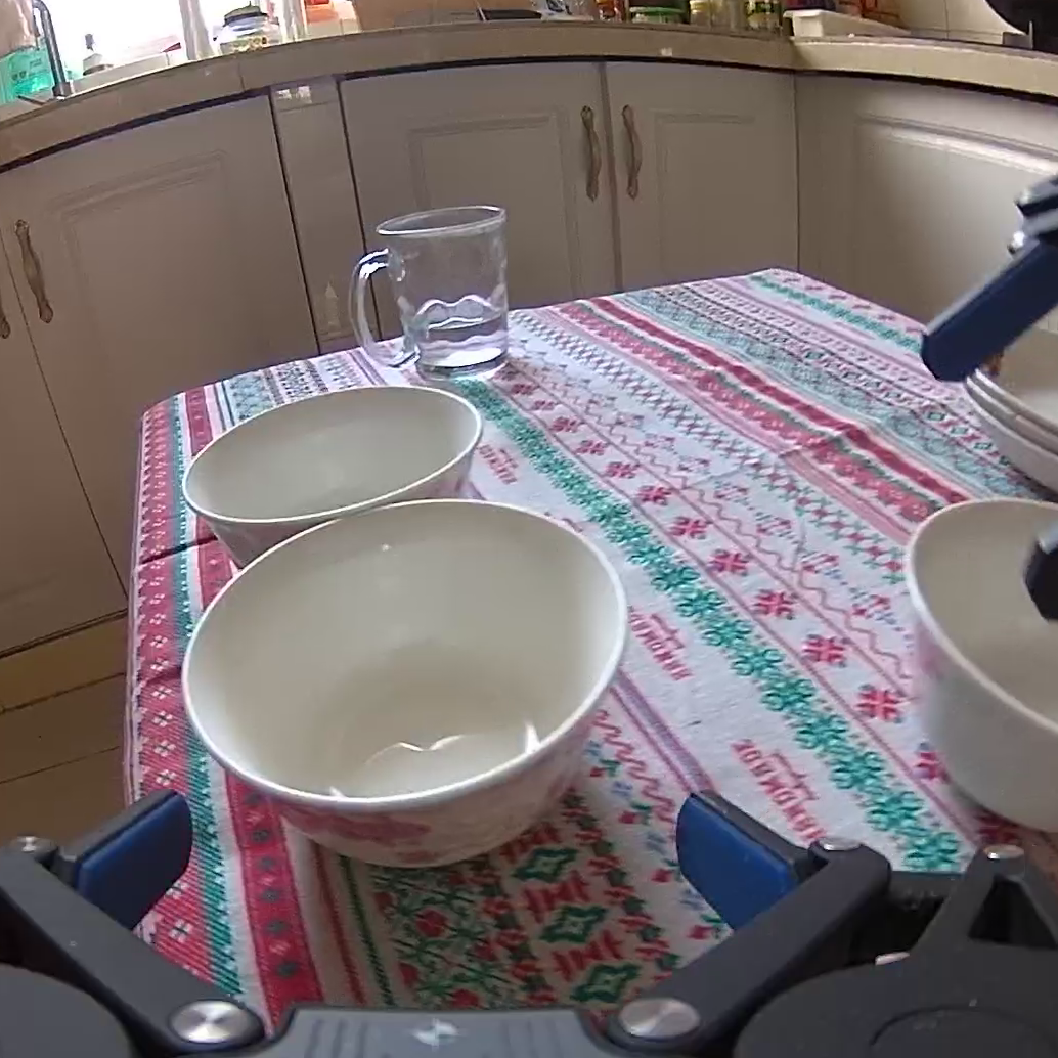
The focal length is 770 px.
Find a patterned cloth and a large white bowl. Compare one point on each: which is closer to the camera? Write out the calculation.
Patterned cloth: pixel (752, 439), depth ≈ 34.4 cm
Large white bowl: pixel (309, 463), depth ≈ 31.2 cm
Depths: 31.2 < 34.4
Closer to the camera: large white bowl
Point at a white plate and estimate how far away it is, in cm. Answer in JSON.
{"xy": [1054, 380], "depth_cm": 32.6}
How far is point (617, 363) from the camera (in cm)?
43.7
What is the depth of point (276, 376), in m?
0.506
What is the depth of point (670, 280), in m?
1.082
